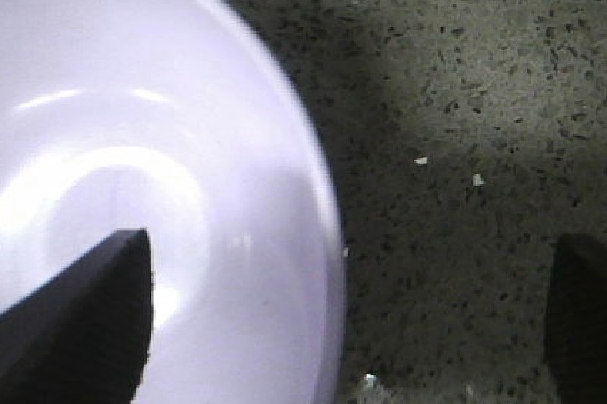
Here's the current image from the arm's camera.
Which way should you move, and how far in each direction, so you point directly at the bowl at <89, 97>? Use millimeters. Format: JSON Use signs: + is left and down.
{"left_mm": 65, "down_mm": -11}
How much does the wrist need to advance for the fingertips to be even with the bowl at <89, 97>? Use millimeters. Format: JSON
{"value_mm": 62}
